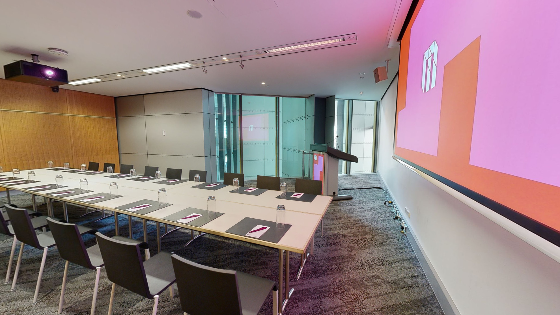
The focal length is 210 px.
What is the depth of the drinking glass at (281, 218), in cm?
185.0
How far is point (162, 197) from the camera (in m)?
2.412
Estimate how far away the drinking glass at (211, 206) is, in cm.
213.7
